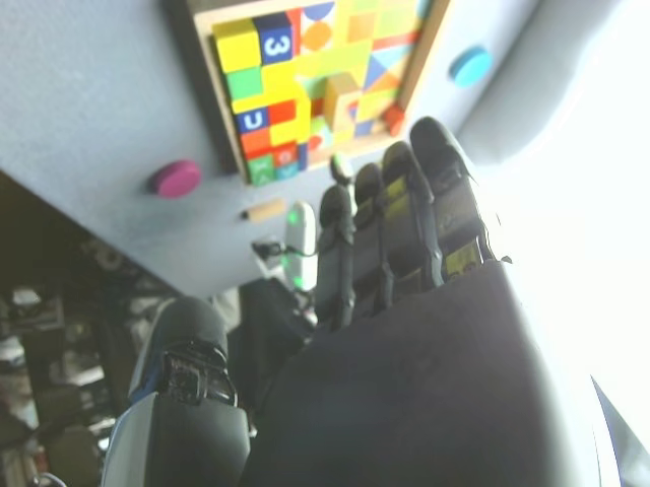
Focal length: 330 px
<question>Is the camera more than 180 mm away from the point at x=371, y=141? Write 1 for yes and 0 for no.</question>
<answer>1</answer>
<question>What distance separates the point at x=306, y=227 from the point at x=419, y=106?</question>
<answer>Roughly 222 mm.</answer>
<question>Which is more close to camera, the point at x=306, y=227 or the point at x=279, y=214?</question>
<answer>Going with the point at x=306, y=227.</answer>
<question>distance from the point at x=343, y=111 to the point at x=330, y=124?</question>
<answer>About 20 mm, straight-line.</answer>
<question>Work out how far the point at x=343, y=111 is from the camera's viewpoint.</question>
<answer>I'd say 327 mm.</answer>
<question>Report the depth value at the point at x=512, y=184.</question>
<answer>Roughly 610 mm.</answer>
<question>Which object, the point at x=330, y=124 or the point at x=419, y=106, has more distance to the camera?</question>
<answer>The point at x=419, y=106 is the farther one.</answer>
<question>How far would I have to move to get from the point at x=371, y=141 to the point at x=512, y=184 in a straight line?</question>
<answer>About 330 mm apart.</answer>
